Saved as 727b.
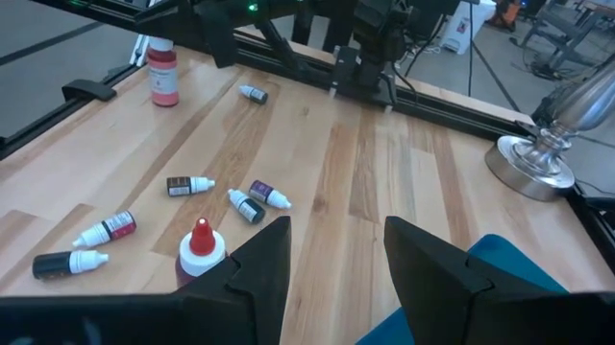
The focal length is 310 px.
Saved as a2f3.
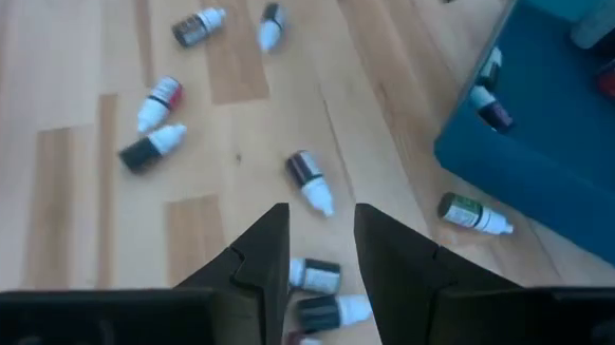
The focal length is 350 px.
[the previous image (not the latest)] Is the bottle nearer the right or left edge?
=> left
